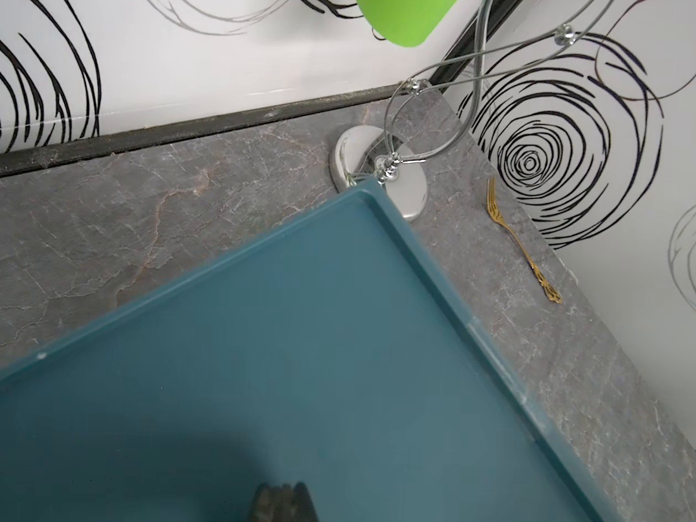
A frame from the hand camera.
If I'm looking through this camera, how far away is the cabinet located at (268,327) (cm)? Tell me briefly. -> About 11.4 centimeters.
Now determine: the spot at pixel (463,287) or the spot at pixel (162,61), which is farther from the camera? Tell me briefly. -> The spot at pixel (463,287) is farther.
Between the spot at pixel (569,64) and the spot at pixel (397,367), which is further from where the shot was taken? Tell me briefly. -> The spot at pixel (569,64) is deeper.
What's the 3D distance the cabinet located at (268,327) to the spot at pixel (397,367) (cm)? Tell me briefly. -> Best guess: 4.8 centimeters.
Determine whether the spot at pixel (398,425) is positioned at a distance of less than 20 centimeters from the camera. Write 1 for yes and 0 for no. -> 1
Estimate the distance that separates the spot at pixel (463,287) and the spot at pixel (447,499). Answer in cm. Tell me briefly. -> approx 42.5 centimeters
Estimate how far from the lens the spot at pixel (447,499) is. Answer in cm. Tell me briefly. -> Somewhere near 12.1 centimeters.
